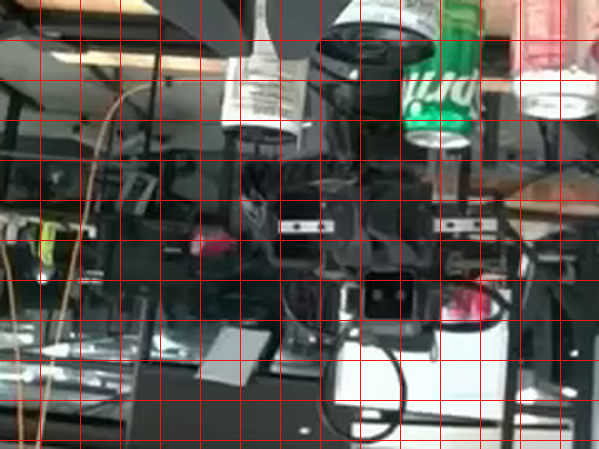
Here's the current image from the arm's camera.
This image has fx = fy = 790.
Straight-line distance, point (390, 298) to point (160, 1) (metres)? 0.56m
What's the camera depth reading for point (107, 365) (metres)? 4.41m
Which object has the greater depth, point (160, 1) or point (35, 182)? point (35, 182)
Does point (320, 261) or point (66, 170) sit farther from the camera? point (66, 170)
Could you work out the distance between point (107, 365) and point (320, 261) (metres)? 4.00m
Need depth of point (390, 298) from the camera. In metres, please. 0.63m
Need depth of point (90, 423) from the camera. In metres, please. 4.39m
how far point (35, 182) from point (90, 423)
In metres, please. 1.40m
